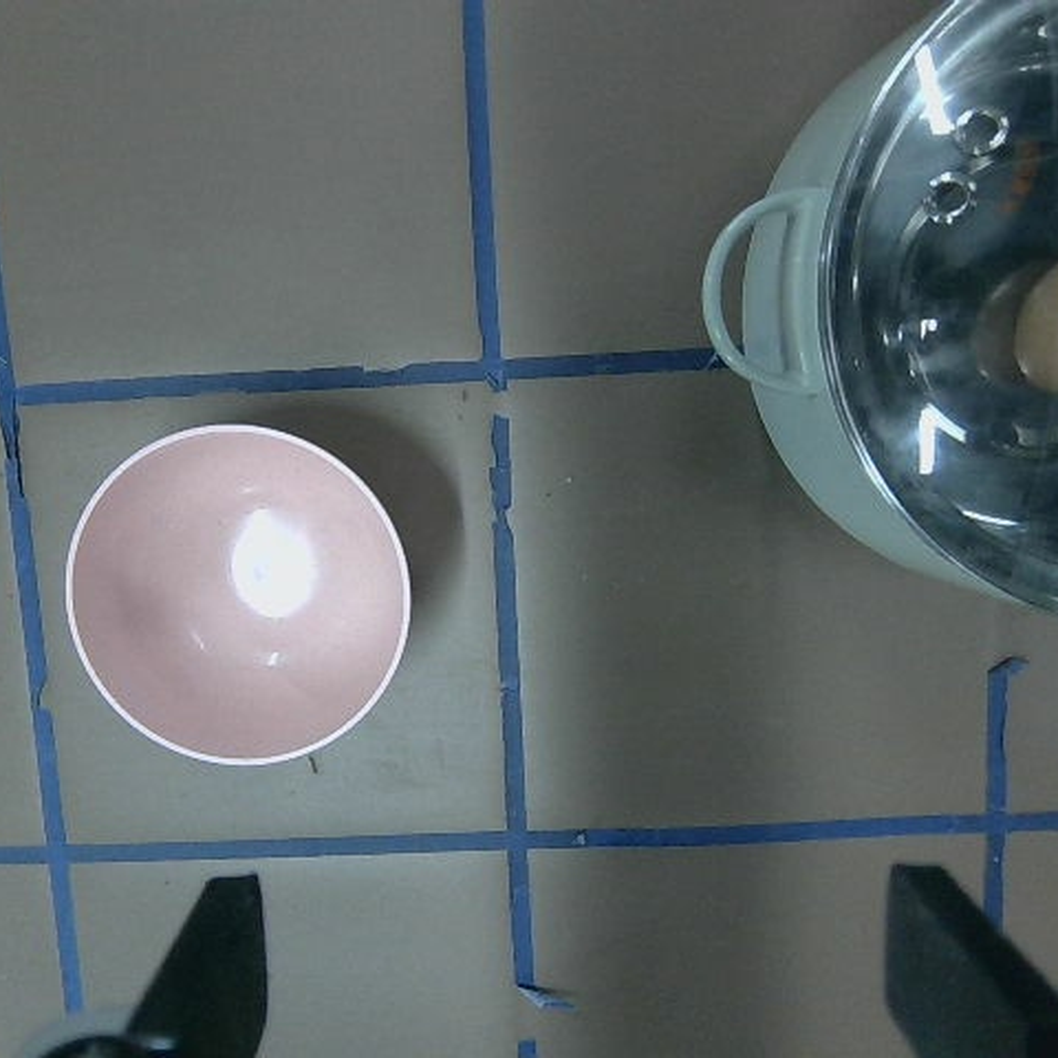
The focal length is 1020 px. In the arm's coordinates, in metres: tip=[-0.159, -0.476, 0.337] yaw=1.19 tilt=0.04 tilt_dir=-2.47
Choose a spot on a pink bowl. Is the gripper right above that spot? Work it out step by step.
Pink bowl: at (241, 574)
Spot straight below the gripper: (541, 582)
Gap right in the image ≈ -0.147 m
Gap up in the image ≈ 0.008 m
Image right, in the arm's axes = (cos(yaw), sin(yaw)) = (cos(1.19), sin(1.19)) = (0.372, 0.928)
Image up, in the arm's axes = (-sin(yaw), cos(yaw)) = (-0.928, 0.372)
Move = gap right × image right + gap up × image up = -0.147 × (0.372, 0.928) + 0.008 × (-0.928, 0.372) = (-0.062, -0.133) m
Target = tip + move = (-0.159, -0.476) + (-0.062, -0.133) = (-0.221, -0.609) m
Distance to move = √((-0.062)² + (-0.133)²) = 0.147 m
Lined up (within 0.02 m)? 0.147 ≥ 0.02, so no
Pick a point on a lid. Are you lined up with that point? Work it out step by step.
Lid: at (1003, 320)
Spot straight below the gripper: (541, 582)
Gap right in the image ≈ 0.196 m
Gap up in the image ≈ 0.115 m
Image right, in the arm's axes = (cos(yaw), sin(yaw)) = (cos(1.19), sin(1.19)) = (0.372, 0.928)
Image up, in the arm's axes = (-sin(yaw), cos(yaw)) = (-0.928, 0.372)
Move = gap right × image right + gap up × image up = 0.196 × (0.372, 0.928) + 0.115 × (-0.928, 0.372) = (-0.034, 0.225) m
Target = tip + move = (-0.159, -0.476) + (-0.034, 0.225) = (-0.193, -0.251) m
Distance to move = √((-0.034)² + 0.225²) = 0.228 m
Lined up (within 0.02 m)? 0.228 ≥ 0.02, so no
